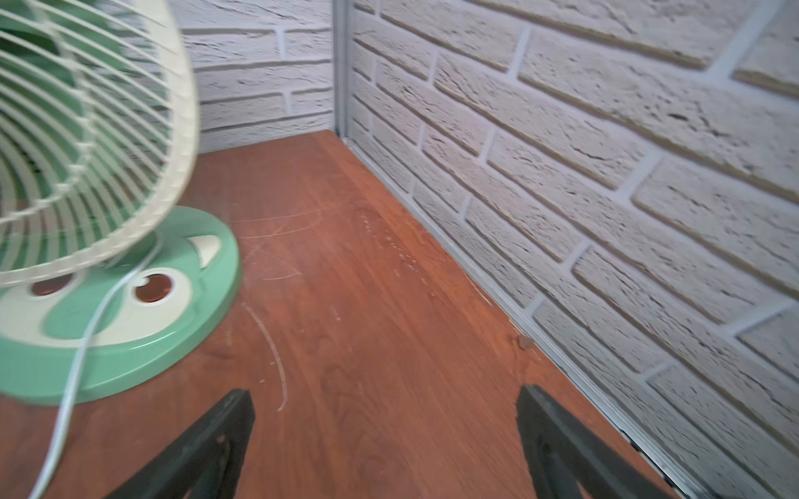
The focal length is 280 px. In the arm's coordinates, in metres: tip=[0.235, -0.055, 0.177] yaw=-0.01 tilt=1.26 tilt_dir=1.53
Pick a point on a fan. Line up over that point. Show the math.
Fan: pixel (87, 130)
Where the gripper would land: (370, 487)
Error right in the picture ≈ -0.224 m
Error up in the picture ≈ 0.167 m
Picture right, in the arm's axes = (cos(yaw), sin(yaw)) = (cos(-0.01), sin(-0.01)) = (1.000, -0.010)
Picture up, in the arm's axes = (-sin(yaw), cos(yaw)) = (0.010, 1.000)
Move = error right × picture right + error up × picture up = -0.224 × (1.000, -0.010) + 0.167 × (0.010, 1.000) = (-0.222, 0.169) m
Target = tip + move = (0.235, -0.055) + (-0.222, 0.169) = (0.013, 0.114) m
Distance to move = √((-0.222)² + 0.169²) = 0.279 m
Lined up already (within 0.02 m)? 0.279 ≥ 0.02, so no
